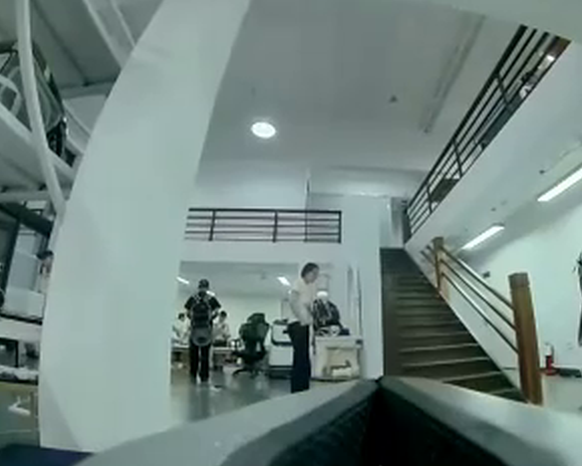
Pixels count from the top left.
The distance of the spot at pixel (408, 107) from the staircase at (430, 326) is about 4.59 m.
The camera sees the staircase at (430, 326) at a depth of 3.22 m.
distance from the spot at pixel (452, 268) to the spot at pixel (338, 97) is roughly 3.95 m
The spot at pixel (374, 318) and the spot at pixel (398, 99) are 4.86 m apart.
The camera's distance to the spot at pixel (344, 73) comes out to 5.06 m.
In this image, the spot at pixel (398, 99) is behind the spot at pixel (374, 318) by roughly 3.13 m.
